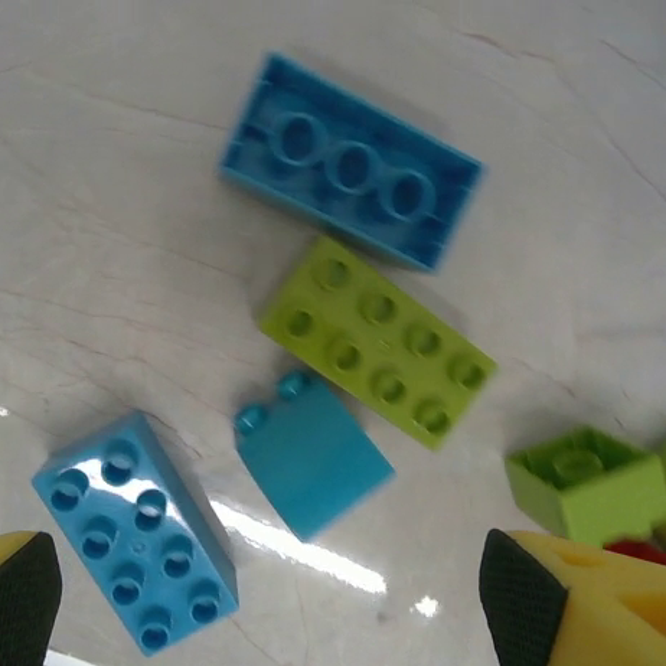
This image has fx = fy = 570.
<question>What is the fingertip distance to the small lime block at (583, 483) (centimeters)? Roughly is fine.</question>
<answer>It's 11 cm.</answer>
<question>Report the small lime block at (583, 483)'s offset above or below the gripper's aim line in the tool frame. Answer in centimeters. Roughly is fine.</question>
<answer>The gripper should go 3 cm down.</answer>
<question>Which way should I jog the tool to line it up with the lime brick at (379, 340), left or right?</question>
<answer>Going by the photo, right.</answer>
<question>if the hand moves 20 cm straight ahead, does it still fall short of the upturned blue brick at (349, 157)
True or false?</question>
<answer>false</answer>
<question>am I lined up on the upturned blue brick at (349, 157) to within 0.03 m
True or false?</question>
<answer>false</answer>
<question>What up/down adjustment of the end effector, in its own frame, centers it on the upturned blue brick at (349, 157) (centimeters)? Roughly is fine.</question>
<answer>It's 5 cm up.</answer>
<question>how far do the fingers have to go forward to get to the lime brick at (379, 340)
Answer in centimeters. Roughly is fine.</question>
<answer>Looks like 7 cm.</answer>
